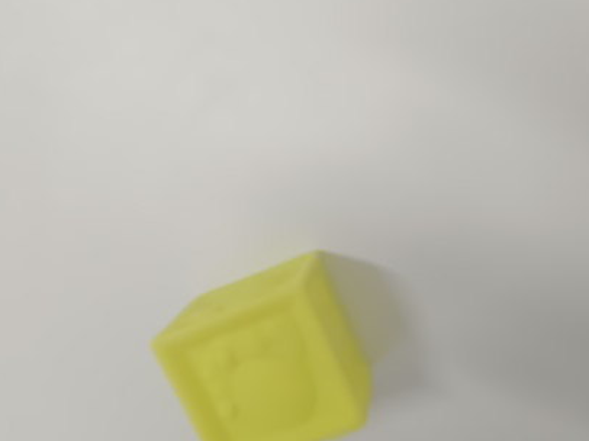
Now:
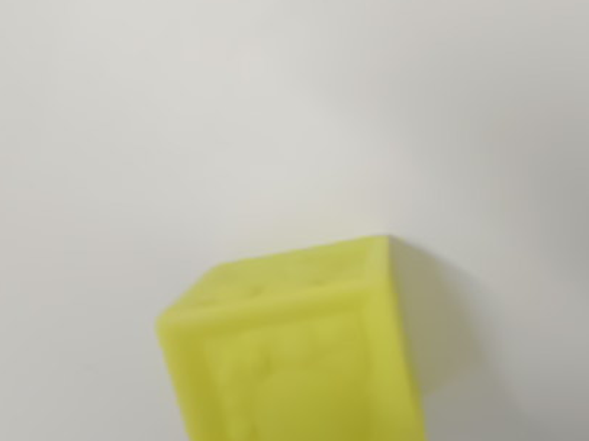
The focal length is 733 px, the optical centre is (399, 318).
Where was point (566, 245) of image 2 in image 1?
[453, 234]
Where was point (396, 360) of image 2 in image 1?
[322, 341]
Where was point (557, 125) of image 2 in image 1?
[426, 146]
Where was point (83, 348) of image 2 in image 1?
[114, 375]
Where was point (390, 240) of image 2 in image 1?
[320, 254]
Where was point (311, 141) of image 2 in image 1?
[247, 192]
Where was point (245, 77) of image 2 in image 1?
[191, 156]
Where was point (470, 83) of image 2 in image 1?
[354, 128]
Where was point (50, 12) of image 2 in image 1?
[44, 137]
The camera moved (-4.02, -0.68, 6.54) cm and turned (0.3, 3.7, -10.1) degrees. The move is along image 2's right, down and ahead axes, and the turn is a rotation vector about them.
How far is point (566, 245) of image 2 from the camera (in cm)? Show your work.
Same point in image 1: (453, 234)
Lens distortion: small
With the camera's turn undone = (453, 234) rotated by (-0.3, -3.7, 10.1) degrees = (419, 245)
Parallax in x = 419 − 566 = -147 px
Pixels from centre = 419 − 399 = 20 px
Depth = (focal length × move right − pixels from centre × move ahead) / parallax = (733 × (-4.02) − 20 × 6.54) / (-147) = (-2946.66 − 130.8) / (-147) = -3077.46 / (-147) = 20.9 cm
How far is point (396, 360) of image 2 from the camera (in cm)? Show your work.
Same point in image 1: (322, 341)
Lens distortion: small
With the camera's turn undone = (322, 341) rotated by (-0.3, -3.7, 10.1) degrees = (271, 327)
Parallax in x = 271 − 396 = -125 px
Pixels from centre = 271 − 399 = -128 px
Depth = (focal length × move right − pixels from centre × move ahead) / parallax = (733 × (-4.02) − (-128) × 6.54) / (-125) = (-2946.66 − (-837.12)) / (-125) = -2109.54 / (-125) = 16.9 cm
